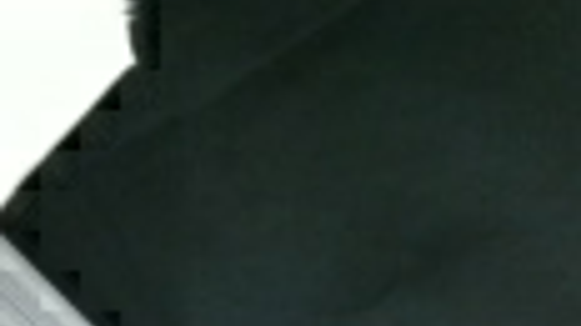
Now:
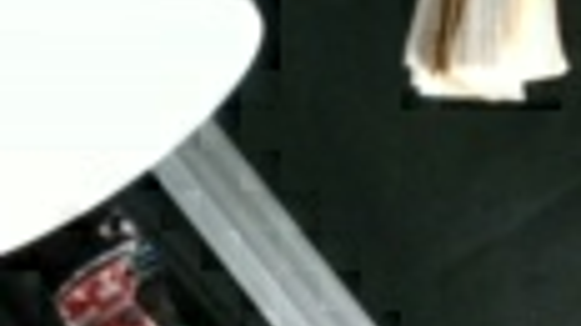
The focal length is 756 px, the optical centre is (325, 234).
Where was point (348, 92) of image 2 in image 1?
out of view
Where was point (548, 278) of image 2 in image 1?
[245, 159]
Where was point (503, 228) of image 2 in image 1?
[193, 101]
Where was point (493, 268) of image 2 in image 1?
[184, 146]
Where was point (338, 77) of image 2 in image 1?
out of view
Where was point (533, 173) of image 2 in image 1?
[224, 38]
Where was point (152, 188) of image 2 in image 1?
out of view
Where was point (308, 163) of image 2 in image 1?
out of view
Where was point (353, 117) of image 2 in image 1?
out of view
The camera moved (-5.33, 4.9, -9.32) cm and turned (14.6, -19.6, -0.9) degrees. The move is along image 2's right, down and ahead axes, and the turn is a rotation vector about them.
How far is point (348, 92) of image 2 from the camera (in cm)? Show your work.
Match in image 1: out of view, so can't triangulate
Depth by eye ~ 63.5 cm
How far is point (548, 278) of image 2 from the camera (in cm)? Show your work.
Match in image 1: (245, 159)
Lens distortion: small
With the camera's turn undone = (245, 159) rotated by (-14.6, 19.6, 0.9) degrees = (509, 356)
Shift in y = 356 - 278 = 78 px
Pixels from centre = 356 - 234 = 122 px
Depth = (focal length * move down - pixels from centre * move ahead) / shift = (756 * 4.9 - 122 * (-9.32)) / 78 = (3704.4 - (-1137.04)) / 78 = 4841.44 / 78 = 62.1 cm
